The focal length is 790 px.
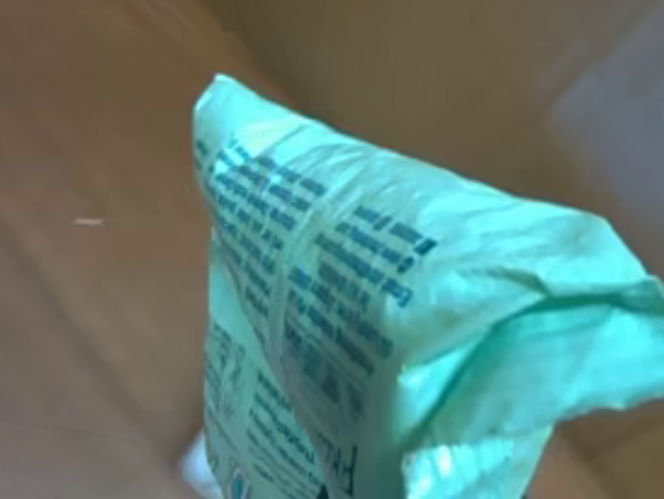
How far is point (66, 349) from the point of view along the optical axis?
14.33 inches

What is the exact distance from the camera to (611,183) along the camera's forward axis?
33.8 cm

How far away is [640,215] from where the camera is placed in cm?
33.3

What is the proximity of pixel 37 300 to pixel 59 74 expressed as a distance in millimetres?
127

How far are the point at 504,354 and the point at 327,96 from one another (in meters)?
0.41

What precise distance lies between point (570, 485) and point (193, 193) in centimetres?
24.6

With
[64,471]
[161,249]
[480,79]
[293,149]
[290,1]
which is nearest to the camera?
[293,149]

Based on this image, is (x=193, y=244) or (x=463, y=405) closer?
(x=463, y=405)

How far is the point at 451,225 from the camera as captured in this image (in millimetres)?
86

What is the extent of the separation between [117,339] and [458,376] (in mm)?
317

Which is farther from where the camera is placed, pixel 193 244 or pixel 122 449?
pixel 193 244

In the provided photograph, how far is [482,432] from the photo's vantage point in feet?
0.24

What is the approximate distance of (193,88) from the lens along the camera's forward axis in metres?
0.45

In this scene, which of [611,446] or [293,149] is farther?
[611,446]

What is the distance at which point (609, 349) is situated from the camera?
0.254 feet

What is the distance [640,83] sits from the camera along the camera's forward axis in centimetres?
30.3

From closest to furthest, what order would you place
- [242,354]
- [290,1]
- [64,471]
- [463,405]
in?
1. [463,405]
2. [242,354]
3. [64,471]
4. [290,1]

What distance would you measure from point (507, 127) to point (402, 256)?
0.31 metres

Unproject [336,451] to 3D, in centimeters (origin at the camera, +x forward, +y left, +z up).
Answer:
(8.3, -0.1, -2.1)

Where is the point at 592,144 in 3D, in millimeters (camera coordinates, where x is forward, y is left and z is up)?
(338, -116, 47)

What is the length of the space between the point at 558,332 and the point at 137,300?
0.33 m

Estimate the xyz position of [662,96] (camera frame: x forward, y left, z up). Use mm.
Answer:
(297, -132, 61)

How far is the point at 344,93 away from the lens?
461mm
